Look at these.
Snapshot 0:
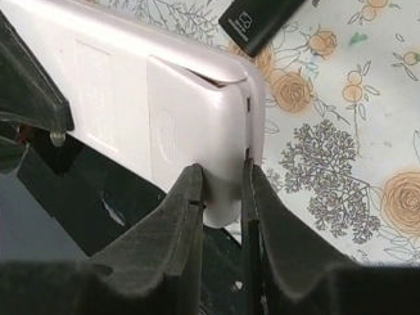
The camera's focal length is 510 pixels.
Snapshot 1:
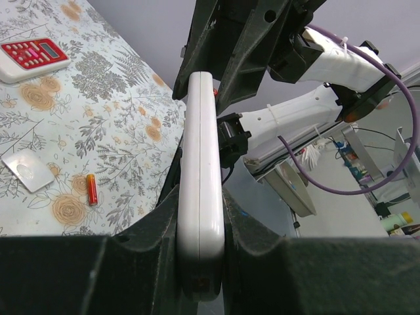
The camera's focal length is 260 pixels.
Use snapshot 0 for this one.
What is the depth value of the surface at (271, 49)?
0.347 m

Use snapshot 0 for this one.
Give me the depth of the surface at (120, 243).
0.091 m

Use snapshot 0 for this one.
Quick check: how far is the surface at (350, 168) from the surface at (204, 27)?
0.150 m

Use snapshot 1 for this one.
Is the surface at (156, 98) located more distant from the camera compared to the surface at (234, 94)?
Yes

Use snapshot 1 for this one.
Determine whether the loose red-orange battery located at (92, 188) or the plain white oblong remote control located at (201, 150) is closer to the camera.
The plain white oblong remote control

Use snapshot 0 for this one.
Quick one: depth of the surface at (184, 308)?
0.081 m

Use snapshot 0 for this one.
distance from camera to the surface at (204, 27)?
0.375 m

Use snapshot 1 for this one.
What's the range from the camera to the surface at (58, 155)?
0.335 m

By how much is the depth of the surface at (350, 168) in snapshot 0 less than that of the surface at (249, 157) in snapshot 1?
0.543 m

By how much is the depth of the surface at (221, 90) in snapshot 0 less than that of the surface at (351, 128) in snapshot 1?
0.624 m

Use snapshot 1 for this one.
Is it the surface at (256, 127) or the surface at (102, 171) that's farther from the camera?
The surface at (256, 127)

